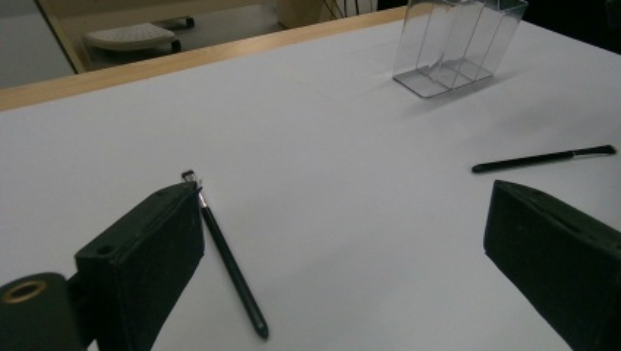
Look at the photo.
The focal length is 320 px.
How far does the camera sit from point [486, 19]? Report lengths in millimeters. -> 318 mm from the camera.
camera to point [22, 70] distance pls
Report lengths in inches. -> Roughly 43.0 in.
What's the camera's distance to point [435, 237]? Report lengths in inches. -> 9.0 in, roughly.
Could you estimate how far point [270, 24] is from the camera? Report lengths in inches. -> Roughly 79.7 in.
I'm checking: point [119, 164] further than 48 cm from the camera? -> no
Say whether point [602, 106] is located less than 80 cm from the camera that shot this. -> yes
